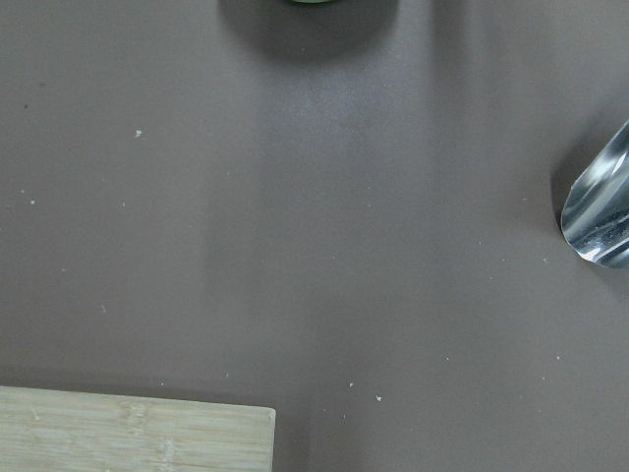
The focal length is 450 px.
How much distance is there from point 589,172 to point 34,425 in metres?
0.385

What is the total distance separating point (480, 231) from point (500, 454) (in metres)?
0.144

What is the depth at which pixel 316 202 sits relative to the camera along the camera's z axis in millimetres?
318

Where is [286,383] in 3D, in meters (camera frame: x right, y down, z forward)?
(-0.019, 0.098, 0.299)

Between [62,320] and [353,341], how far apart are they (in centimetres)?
19.9

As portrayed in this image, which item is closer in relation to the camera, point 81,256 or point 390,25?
point 81,256

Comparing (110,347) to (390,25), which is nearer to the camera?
(110,347)

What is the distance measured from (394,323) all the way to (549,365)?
0.104 meters

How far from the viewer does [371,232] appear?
0.313 meters

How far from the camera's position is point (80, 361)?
1.004ft

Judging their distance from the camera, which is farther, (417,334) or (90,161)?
(90,161)

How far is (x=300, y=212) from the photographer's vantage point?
0.317 m

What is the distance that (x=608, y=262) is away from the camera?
29.5cm

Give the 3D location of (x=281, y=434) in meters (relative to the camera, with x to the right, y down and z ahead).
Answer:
(-0.022, 0.129, 0.294)

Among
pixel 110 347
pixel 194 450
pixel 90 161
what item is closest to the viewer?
pixel 194 450

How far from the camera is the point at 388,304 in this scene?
1.002 ft

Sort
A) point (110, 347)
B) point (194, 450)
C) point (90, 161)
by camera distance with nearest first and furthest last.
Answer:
point (194, 450), point (110, 347), point (90, 161)

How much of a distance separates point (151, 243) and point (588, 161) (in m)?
0.310

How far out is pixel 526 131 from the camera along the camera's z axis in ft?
1.055

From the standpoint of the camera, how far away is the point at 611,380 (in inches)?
11.53

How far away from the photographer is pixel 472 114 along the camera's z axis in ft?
1.065

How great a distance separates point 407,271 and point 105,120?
24.4 centimetres

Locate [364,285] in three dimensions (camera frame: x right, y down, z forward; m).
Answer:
(0.033, 0.035, 0.308)
